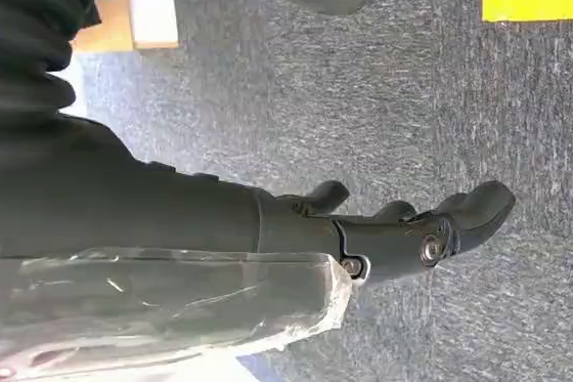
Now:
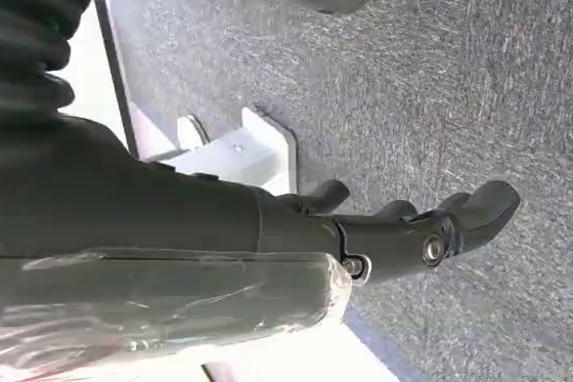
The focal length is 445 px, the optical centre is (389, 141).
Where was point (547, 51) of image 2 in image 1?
[513, 132]
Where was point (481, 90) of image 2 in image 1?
[458, 178]
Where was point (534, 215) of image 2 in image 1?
[532, 299]
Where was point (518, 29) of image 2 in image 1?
[483, 116]
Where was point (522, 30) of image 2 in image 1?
[487, 116]
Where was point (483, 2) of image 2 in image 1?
[447, 96]
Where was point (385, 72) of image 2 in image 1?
[363, 173]
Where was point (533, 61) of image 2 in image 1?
[502, 144]
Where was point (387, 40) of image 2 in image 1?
[362, 143]
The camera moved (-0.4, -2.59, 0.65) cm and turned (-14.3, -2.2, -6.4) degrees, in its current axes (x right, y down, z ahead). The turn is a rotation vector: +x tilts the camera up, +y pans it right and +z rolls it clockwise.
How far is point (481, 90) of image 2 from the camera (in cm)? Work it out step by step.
In image 1: (458, 178)
Lens distortion: small
Corrected for the turn = (458, 178) rotated by (14.3, 2.2, 6.4) degrees = (478, 75)
Disparity in y = 75 - 90 = -15 px
Pixels from centre = 75 - 141 = -66 px
Depth = (focal length * move down - pixels from centre * move ahead) / disparity = (445 * (-2.59) - (-66) * 0.65) / (-15) = (-1152.55 - (-42.9)) / (-15) = -1109.65 / (-15) = 74.0 cm
